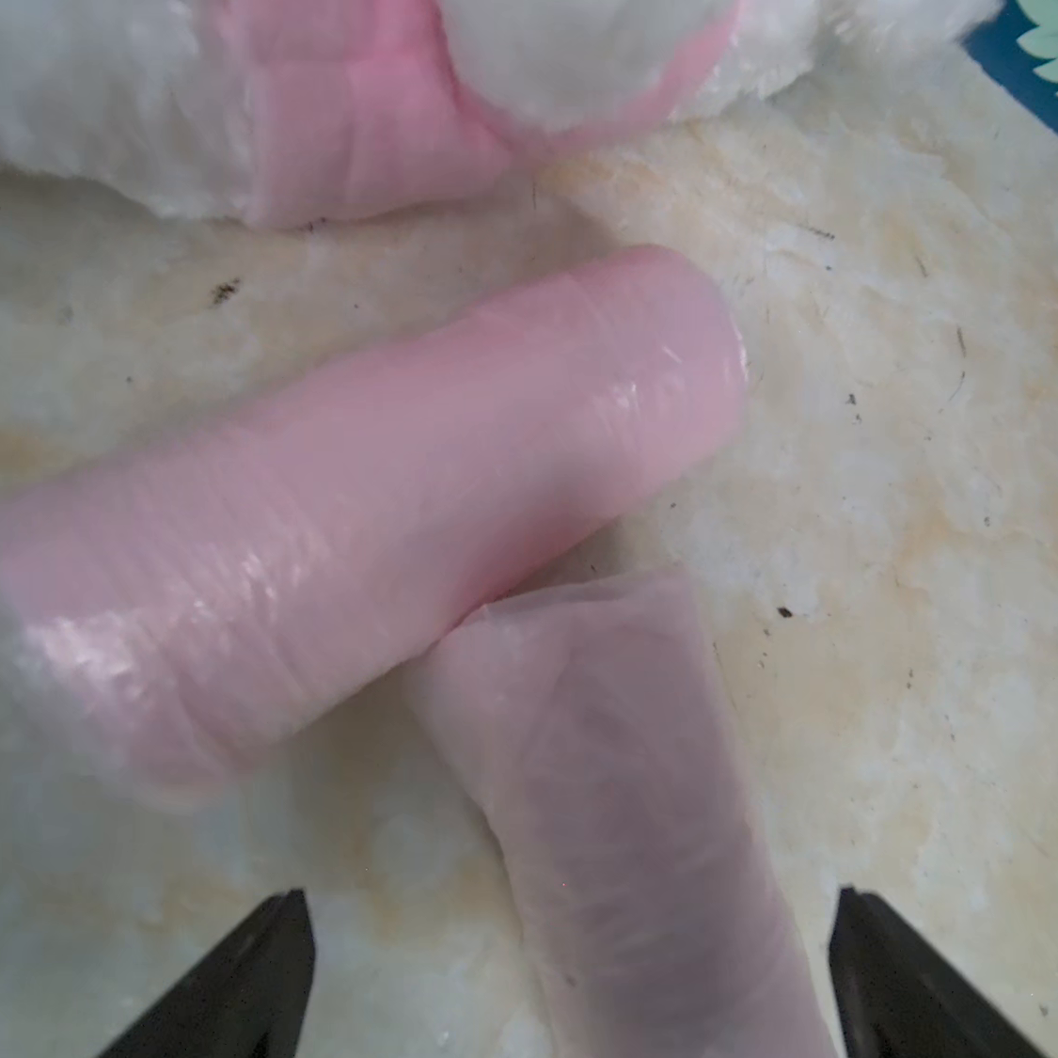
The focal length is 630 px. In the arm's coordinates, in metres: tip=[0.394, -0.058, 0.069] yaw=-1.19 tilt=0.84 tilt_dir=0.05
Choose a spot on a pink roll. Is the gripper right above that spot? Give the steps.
Pink roll: at (639, 829)
Going straight down, the gripper lands at: (558, 910)
Gap right in the image ≈ 0.012 m
Gap up in the image ≈ 0.012 m
Image right, in the arm's axes = (cos(yaw), sin(yaw)) = (cos(-1.19), sin(-1.19)) = (0.372, -0.928)
Image up, in the arm's axes = (-sin(yaw), cos(yaw)) = (0.928, 0.372)
Move = gap right · image right + gap up · image up = 0.012 · (0.372, -0.928) + 0.012 · (0.928, 0.372) = (0.016, -0.007) m
Goal = tip + move = (0.394, -0.058) + (0.016, -0.007) = (0.410, -0.065) m
Length of the move = √(0.016² + (-0.007)²) = 0.017 m
Lined up (within 0.02 m)? 0.017 < 0.02, so yes
